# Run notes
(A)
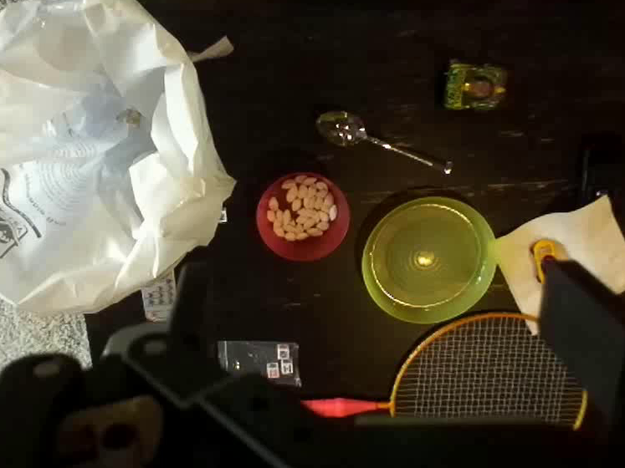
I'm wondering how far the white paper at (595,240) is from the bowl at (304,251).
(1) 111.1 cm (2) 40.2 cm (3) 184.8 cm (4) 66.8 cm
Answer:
2
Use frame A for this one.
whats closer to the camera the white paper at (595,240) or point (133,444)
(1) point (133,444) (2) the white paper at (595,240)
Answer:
1
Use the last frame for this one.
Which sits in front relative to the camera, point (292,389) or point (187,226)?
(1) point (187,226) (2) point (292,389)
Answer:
1
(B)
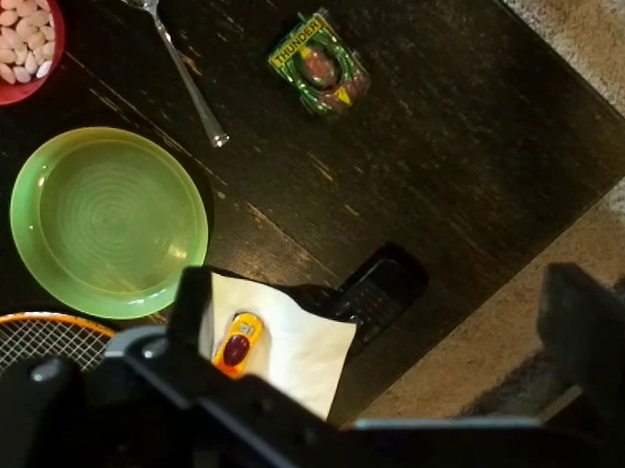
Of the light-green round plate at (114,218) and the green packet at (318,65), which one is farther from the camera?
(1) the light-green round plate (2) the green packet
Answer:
1
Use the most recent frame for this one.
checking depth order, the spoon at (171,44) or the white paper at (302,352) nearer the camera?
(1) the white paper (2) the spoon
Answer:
2
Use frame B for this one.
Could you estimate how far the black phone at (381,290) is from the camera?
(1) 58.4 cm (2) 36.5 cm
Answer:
1
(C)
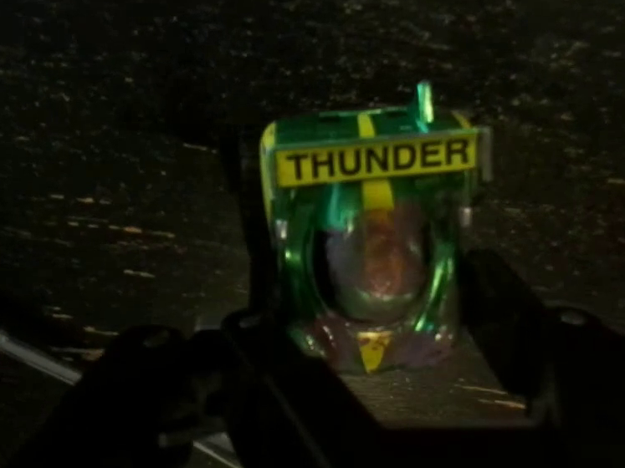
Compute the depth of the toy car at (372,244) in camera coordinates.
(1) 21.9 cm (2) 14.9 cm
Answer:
2
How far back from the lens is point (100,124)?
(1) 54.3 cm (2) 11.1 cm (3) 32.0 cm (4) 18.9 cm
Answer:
4
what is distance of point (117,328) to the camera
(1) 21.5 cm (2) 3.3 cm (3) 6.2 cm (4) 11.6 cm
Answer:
1
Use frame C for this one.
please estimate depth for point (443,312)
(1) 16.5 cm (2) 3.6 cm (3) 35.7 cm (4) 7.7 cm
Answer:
1
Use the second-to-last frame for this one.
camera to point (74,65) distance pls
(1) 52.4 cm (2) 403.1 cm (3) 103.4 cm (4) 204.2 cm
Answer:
1
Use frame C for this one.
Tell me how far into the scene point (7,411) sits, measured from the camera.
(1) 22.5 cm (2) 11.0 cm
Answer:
1
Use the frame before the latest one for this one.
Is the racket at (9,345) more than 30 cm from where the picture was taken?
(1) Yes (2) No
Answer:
1
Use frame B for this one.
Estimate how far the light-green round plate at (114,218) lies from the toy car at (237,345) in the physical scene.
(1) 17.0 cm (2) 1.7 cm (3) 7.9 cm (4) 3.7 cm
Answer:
1
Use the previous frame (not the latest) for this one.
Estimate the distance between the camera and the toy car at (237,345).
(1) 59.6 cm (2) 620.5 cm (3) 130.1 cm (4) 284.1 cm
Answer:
1
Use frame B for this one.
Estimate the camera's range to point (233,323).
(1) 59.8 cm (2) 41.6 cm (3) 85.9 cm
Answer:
1
